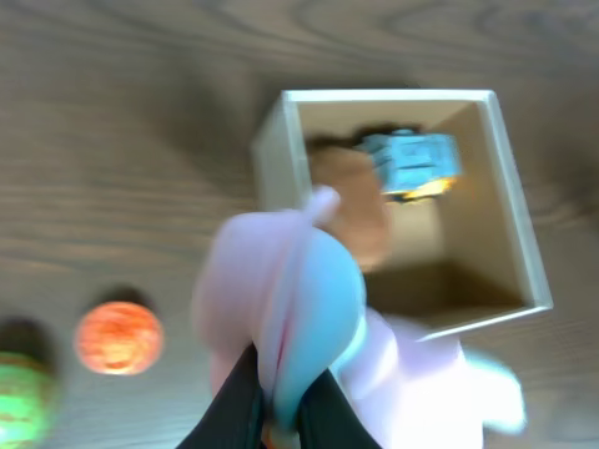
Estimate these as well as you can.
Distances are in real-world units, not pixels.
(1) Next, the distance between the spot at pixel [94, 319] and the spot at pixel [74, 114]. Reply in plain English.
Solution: The real-world distance between the spot at pixel [94, 319] and the spot at pixel [74, 114] is approximately 7 inches.
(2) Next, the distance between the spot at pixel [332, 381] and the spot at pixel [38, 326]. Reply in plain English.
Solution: The real-world distance between the spot at pixel [332, 381] and the spot at pixel [38, 326] is approximately 12 inches.
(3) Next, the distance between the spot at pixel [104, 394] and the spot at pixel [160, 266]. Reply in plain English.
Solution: The real-world distance between the spot at pixel [104, 394] and the spot at pixel [160, 266] is approximately 4 inches.
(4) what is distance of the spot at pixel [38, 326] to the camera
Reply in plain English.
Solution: The spot at pixel [38, 326] is at a depth of 12 inches.
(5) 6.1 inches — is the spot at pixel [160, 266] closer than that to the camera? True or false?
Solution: False
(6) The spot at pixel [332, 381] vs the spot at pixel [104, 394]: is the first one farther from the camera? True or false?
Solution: False
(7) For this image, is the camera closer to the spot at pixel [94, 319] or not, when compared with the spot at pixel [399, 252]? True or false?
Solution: True
